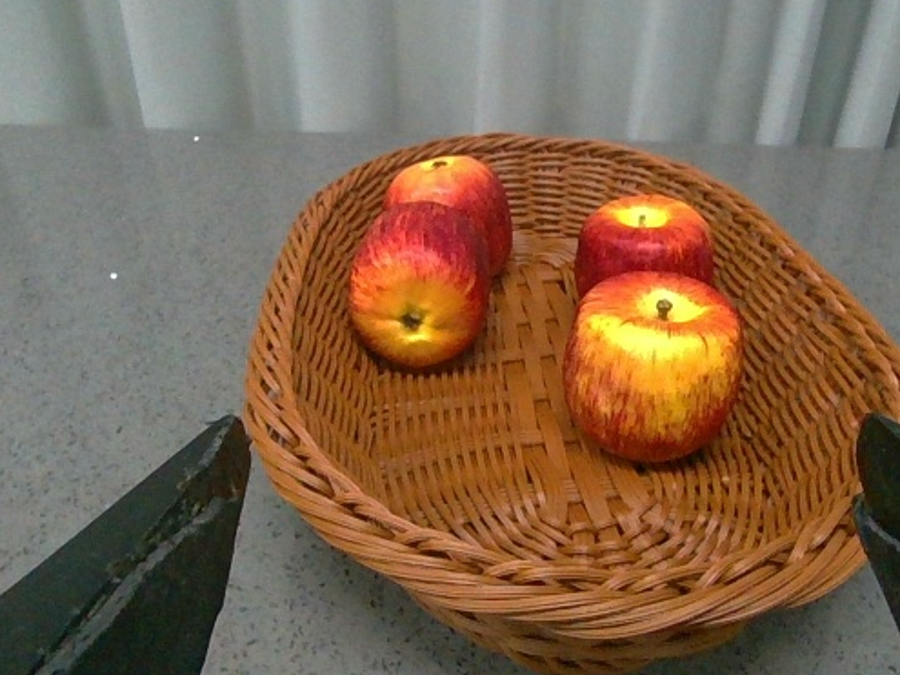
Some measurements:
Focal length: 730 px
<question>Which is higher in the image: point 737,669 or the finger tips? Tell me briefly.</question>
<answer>The finger tips are higher in the image.</answer>
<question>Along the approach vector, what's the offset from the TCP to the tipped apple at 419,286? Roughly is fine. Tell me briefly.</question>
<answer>About 8 in.</answer>
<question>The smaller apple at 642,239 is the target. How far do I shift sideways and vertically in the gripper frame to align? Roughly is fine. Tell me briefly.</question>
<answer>You'd move 3 in to the right and 3 in down.</answer>
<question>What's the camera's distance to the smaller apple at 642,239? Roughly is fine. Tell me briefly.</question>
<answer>About 13 in from the camera.</answer>
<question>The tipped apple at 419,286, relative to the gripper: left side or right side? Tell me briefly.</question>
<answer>For the tipped apple at 419,286, it's left.</answer>
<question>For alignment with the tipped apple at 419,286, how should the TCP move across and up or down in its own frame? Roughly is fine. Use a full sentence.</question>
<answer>The gripper should go 1 in to the left and 4 in down.</answer>
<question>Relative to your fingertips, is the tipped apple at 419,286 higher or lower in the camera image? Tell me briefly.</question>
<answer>The tipped apple at 419,286 is higher in the camera image.</answer>
